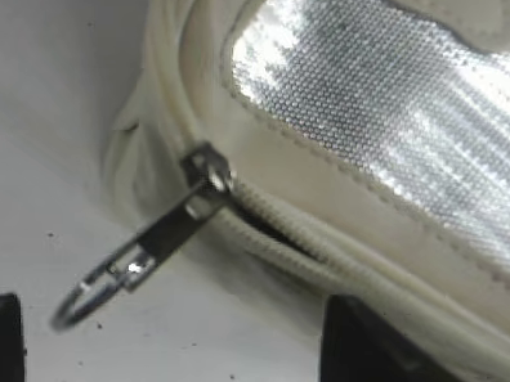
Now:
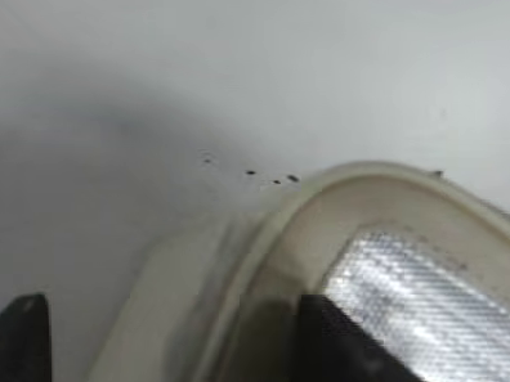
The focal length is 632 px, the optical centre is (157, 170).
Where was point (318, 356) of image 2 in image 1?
on the gripper
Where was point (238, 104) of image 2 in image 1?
out of view
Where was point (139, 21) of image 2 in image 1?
out of view
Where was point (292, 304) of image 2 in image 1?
on the gripper
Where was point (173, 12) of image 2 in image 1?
out of view
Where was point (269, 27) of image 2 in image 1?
out of view
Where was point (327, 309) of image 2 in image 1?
on the gripper
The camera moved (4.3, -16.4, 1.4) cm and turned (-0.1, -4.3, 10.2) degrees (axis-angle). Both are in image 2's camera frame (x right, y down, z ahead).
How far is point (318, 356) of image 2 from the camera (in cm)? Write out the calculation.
In image 1: it moves with the camera, so can't triangulate
Depth ≈ 10.2 cm
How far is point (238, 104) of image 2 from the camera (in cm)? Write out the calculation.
In image 1: out of view, so can't triangulate
Depth ≈ 28.9 cm
